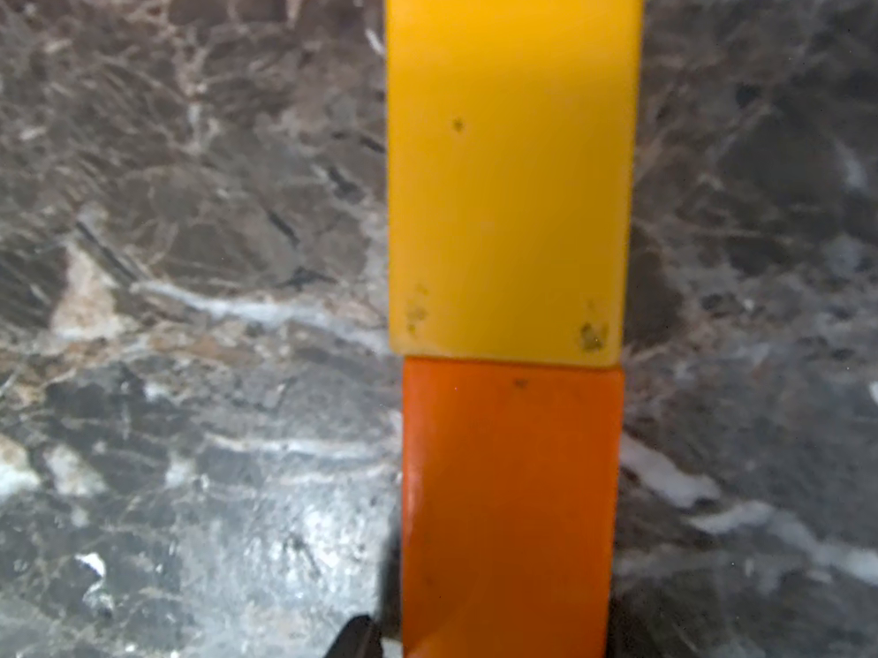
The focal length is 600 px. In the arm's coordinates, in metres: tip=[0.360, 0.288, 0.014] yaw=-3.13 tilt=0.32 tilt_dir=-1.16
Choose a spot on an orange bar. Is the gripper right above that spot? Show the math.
Orange bar: pixel (510, 536)
Going straight down, the gripper lands at: (490, 639)
Error right in the picture ~ 0.004 m
Error up in the picture ~ 0.023 m
Picture right, in the arm's axes = (cos(yaw), sin(yaw)) = (cos(-3.13), sin(-3.13)) = (-1.000, -0.012)
Picture up, in the arm's axes = (-sin(yaw), cos(yaw)) = (0.012, -1.000)
Move = error right * picture right + error up * picture up = 0.004 * (-1.000, -0.012) + 0.023 * (0.012, -1.000) = (-0.004, -0.023) m
New position = tip + move = (0.360, 0.288) + (-0.004, -0.023) = (0.356, 0.265) m
Distance to move = sqrt((-0.004)**2 + (-0.023)**2) = 0.023 m
Lined up (within 0.02 m)? 0.023 >= 0.02, so no
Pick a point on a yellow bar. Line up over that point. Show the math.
Yellow bar: pixel (515, 75)
Going straight down, the gripper lands at: (490, 639)
Error right in the picture ~ 0.004 m
Error up in the picture ~ 0.078 m
Picture right, in the arm's axes = (cos(yaw), sin(yaw)) = (cos(-3.13), sin(-3.13)) = (-1.000, -0.012)
Picture up, in the arm's axes = (-sin(yaw), cos(yaw)) = (0.012, -1.000)
Move = error right * picture right + error up * picture up = 0.004 * (-1.000, -0.012) + 0.078 * (0.012, -1.000) = (-0.003, -0.078) m
New position = tip + move = (0.360, 0.288) + (-0.003, -0.078) = (0.357, 0.210) m
Distance to move = sqrt((-0.003)**2 + (-0.078)**2) = 0.078 m
Lined up to begin with (within 0.02 m)? 0.078 >= 0.02, so no
